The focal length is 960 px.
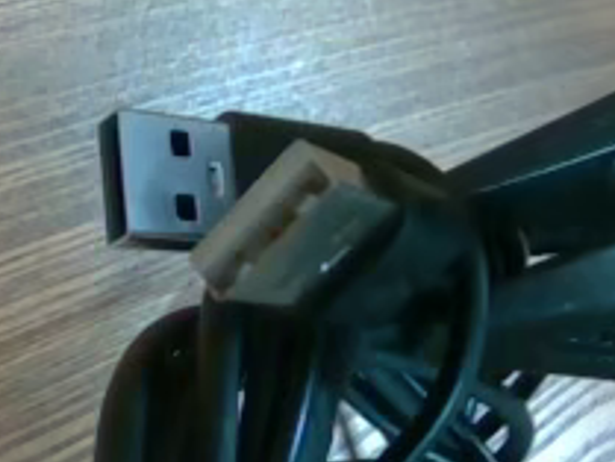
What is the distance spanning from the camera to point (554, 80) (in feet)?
1.203

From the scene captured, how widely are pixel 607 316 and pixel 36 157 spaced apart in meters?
0.161

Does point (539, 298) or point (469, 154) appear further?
point (469, 154)

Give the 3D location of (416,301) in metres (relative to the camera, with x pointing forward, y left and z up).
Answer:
(0.109, -0.012, -0.008)

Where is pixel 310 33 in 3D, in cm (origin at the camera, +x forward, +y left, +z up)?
(29.0, 0.0, 5.8)

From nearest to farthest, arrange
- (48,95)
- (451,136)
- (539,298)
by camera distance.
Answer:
(539,298), (48,95), (451,136)

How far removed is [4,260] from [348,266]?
0.476 feet

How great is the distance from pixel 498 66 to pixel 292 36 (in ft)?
0.304

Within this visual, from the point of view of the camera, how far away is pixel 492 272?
0.369ft

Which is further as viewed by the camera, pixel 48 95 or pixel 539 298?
pixel 48 95

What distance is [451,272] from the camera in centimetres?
10.8

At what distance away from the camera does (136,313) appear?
251 millimetres

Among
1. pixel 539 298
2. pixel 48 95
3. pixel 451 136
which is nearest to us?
pixel 539 298

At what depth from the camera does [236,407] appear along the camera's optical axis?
0.094 meters

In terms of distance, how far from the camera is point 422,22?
12.63 inches

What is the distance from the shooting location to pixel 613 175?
0.380 feet

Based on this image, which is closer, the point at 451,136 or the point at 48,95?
the point at 48,95

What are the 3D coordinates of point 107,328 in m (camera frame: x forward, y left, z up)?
(0.245, 0.053, -0.025)

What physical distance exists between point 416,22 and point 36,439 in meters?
0.180

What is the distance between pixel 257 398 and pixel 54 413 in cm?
15.3

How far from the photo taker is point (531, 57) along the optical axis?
358 millimetres

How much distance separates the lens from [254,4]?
276 millimetres
